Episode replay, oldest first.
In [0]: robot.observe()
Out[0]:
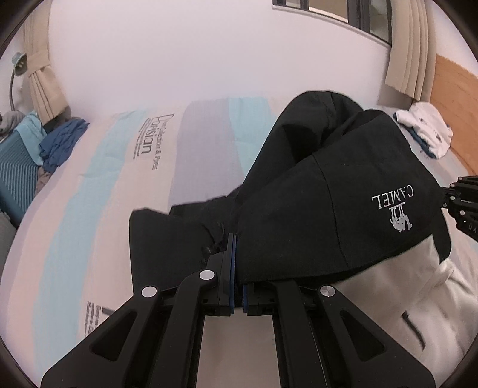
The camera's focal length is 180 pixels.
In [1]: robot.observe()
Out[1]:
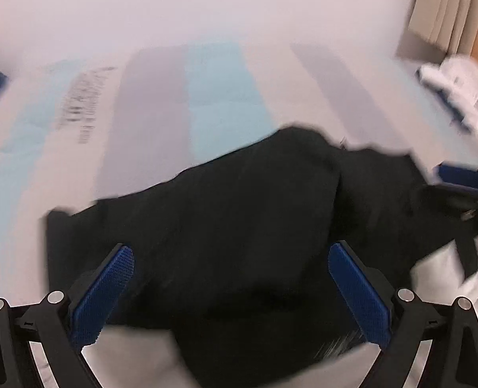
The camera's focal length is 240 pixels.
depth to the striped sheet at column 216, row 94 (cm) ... 43
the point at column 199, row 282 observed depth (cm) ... 19
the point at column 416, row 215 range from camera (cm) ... 24
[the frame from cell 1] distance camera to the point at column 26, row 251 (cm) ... 21
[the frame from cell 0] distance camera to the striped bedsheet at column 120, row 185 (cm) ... 33
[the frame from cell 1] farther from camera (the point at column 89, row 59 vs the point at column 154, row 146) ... point at column 89, row 59
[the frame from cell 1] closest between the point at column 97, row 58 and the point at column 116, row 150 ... point at column 116, row 150
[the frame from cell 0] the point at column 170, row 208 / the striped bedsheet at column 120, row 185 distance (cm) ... 15
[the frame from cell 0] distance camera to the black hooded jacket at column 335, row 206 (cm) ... 9
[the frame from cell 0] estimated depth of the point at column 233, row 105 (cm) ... 55
